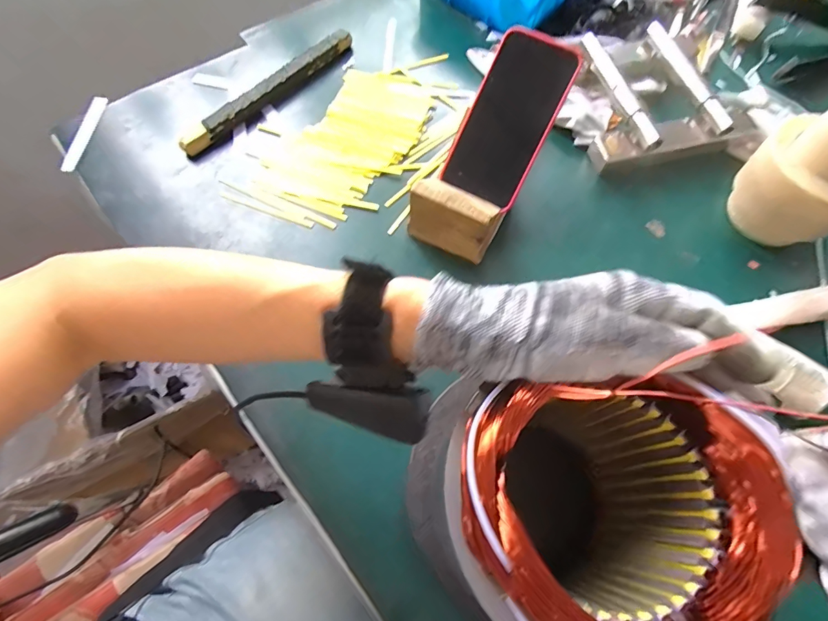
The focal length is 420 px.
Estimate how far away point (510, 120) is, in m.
0.422
